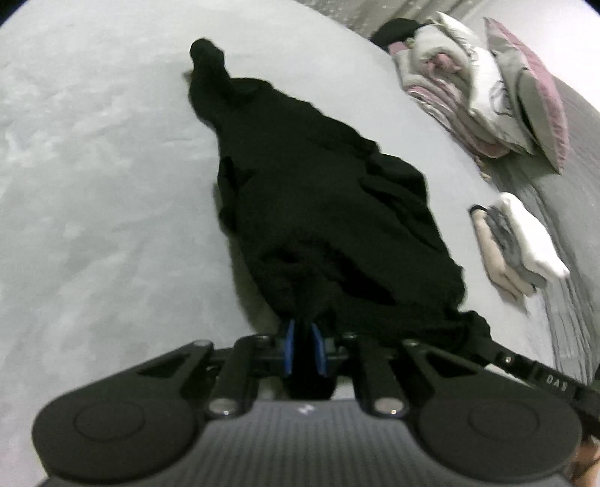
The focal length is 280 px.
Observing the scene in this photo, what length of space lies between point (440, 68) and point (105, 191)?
1027 millimetres

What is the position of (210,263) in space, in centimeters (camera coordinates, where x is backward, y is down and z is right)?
(-19.3, 0.5, -7.1)

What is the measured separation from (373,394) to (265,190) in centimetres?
19.9

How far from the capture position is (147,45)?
10.08 inches

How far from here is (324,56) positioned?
1.786ft

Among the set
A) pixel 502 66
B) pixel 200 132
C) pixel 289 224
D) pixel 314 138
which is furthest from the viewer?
pixel 502 66

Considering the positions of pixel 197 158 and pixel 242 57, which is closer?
pixel 197 158

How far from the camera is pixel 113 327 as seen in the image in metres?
0.14

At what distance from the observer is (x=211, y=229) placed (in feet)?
0.67

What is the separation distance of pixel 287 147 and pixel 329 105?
18.9cm

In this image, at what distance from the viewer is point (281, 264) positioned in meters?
0.20

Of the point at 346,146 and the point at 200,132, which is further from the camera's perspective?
the point at 346,146

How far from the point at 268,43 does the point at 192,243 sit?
18.98 inches

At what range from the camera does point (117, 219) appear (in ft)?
0.54

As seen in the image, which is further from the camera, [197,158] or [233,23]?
[233,23]

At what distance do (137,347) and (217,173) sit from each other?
0.524 ft

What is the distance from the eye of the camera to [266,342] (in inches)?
3.98

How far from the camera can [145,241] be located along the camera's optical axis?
17.2 centimetres

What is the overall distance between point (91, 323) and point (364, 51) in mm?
1112

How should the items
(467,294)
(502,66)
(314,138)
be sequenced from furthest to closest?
(502,66) → (467,294) → (314,138)

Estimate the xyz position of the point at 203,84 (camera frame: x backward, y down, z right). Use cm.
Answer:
(-25.3, -19.3, -11.7)

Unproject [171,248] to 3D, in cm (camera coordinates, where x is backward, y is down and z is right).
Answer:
(-18.1, -0.6, -9.7)

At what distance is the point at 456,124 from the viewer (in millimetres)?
832
